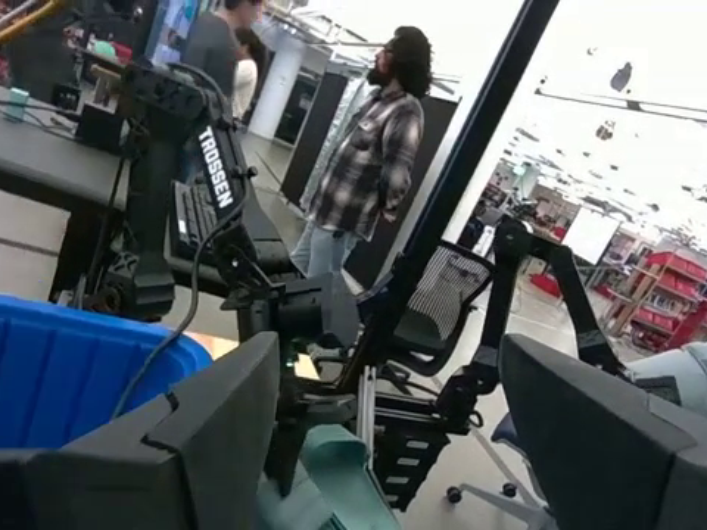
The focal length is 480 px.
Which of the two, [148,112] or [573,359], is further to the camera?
[148,112]

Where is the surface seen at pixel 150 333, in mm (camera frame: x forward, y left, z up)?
(424, 181, -61)

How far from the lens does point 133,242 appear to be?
58.5 cm

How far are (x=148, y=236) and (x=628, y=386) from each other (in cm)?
59.5

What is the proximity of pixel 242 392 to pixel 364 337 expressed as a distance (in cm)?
66.7

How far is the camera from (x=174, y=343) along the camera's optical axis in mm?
426

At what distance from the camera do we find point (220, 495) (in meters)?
0.071

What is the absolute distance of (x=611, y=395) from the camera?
0.243 ft

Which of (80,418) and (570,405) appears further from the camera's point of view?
(80,418)

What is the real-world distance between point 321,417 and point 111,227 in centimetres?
44.8

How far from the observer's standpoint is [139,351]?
42.1 cm

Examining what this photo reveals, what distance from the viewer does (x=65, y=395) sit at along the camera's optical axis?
0.416m

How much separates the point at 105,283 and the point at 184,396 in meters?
0.580

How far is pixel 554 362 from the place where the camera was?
0.287ft

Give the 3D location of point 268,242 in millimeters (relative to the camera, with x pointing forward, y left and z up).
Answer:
(538, 96, 26)

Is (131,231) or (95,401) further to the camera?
(131,231)

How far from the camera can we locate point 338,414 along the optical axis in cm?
47.8
